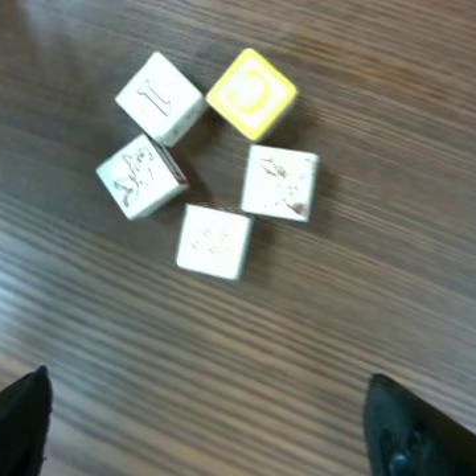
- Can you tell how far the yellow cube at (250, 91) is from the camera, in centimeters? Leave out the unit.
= 18.9
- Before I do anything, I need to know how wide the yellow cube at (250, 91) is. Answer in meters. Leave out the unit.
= 0.032
